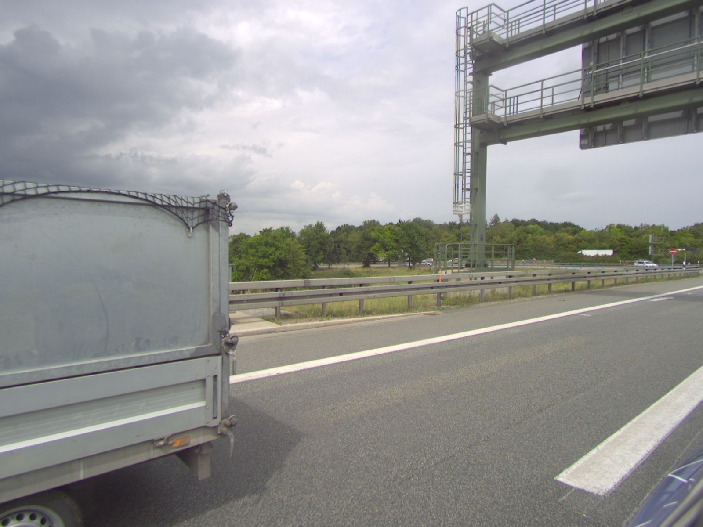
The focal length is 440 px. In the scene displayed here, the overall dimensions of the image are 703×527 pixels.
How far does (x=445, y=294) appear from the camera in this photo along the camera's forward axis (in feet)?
54.6

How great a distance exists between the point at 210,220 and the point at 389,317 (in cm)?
889

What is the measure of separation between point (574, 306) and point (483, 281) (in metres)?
2.82

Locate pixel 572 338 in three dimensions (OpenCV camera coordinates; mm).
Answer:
(3994, 1313, 8096)

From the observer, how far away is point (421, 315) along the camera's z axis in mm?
11177

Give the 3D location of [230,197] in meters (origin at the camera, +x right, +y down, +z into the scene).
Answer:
(-0.68, -0.36, 2.42)

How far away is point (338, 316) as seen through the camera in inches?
413

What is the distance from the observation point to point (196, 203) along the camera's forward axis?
2269mm

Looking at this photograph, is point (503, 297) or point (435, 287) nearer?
point (435, 287)

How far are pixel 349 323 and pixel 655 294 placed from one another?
47.9 ft

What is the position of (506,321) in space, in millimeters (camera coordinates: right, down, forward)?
(3572, 1290, 10244)

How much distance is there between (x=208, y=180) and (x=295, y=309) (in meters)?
8.61

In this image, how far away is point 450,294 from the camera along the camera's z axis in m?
16.7

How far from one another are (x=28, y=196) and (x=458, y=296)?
51.7ft

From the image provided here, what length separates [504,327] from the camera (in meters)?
9.31

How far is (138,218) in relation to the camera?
207 centimetres

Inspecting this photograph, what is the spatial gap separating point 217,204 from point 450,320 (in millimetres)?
8658

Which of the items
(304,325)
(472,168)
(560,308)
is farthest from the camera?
(472,168)

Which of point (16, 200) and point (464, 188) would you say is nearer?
point (16, 200)

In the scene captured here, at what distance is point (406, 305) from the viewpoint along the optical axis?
12936 mm

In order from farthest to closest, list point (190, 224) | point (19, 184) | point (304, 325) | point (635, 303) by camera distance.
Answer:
point (635, 303) > point (304, 325) > point (190, 224) > point (19, 184)

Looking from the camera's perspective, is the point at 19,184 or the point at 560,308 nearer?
the point at 19,184

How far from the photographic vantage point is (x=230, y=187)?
2.38m
